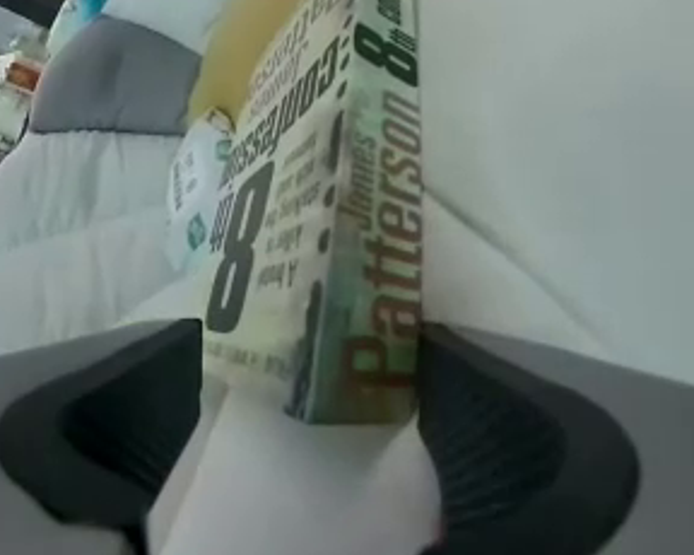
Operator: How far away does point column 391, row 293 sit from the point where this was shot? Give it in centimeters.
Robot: 11.4 centimeters
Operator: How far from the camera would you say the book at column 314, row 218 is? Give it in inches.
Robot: 4.7 inches
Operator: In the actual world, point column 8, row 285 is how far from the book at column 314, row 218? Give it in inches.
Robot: 18.1 inches
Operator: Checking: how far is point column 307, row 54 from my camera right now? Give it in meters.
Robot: 0.168 meters
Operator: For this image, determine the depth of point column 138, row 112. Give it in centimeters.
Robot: 46.4 centimeters
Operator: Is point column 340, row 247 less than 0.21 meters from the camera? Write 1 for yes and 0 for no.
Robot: 1
